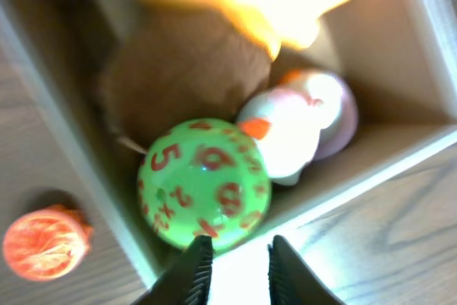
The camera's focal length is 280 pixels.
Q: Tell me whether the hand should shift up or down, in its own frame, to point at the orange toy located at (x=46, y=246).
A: down
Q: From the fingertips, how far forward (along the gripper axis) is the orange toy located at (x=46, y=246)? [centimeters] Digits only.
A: 7.5
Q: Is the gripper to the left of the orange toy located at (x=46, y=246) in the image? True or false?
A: False
